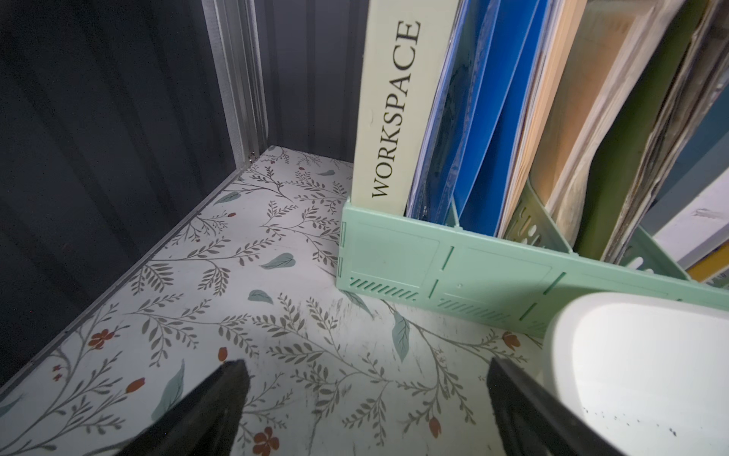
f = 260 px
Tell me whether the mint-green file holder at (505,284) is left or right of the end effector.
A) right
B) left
A) right
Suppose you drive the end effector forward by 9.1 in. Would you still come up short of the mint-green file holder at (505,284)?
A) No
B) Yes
A) No
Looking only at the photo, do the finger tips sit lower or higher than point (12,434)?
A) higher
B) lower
A) higher
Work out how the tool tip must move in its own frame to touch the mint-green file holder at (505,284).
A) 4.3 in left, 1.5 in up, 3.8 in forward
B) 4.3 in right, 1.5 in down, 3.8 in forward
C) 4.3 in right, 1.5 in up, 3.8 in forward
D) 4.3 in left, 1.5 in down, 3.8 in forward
B) 4.3 in right, 1.5 in down, 3.8 in forward
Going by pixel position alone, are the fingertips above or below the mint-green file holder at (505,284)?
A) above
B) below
B) below
